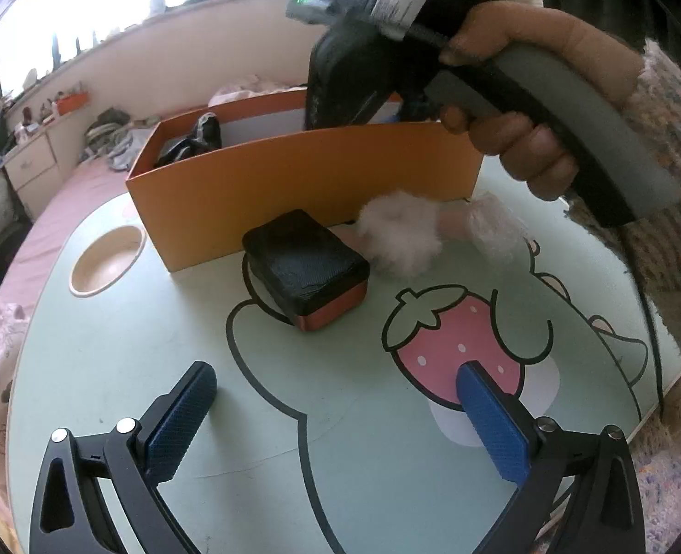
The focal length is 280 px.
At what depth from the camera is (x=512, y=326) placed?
126 mm

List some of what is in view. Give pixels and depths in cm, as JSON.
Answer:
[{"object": "orange box", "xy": [310, 185], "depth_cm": 14.5}, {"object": "green cartoon-printed table", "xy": [121, 351], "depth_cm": 11.2}]

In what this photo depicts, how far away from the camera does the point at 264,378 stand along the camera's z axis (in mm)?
109

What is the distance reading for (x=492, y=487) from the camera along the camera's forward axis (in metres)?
0.07

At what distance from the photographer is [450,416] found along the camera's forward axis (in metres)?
0.10

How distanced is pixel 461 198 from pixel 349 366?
15.9cm

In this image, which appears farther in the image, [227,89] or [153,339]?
[227,89]

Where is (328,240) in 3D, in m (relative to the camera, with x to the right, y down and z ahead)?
(-0.006, -0.016, 0.127)

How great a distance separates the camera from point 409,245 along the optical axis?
0.13 meters

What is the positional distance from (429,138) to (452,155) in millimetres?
26

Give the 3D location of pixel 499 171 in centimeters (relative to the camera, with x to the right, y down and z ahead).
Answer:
(17.2, -11.5, 25.8)

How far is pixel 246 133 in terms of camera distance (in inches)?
8.36

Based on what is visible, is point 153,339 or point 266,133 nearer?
point 153,339

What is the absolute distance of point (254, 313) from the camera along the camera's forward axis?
0.13 m

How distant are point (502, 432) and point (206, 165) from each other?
0.15 meters

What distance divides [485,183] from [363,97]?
0.565 feet

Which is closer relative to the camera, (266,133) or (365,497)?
(365,497)

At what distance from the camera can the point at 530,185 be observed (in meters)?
0.10
